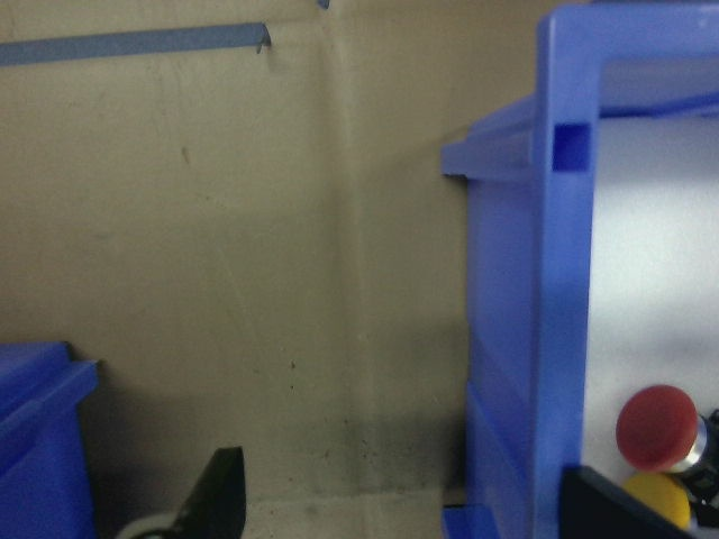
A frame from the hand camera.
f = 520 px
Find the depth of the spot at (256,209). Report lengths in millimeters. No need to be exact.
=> Around 248 millimeters
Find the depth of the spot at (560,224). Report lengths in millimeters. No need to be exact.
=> Around 128 millimeters
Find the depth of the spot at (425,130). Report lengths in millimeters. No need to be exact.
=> Around 243 millimeters
